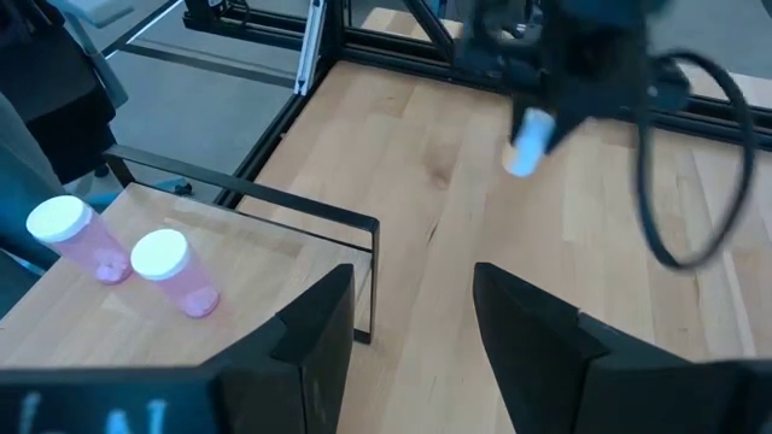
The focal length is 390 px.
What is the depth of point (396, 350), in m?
0.38
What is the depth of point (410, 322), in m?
0.39
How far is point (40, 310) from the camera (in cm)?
23.7
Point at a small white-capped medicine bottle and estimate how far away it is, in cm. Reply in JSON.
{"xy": [65, 224], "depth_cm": 20.5}
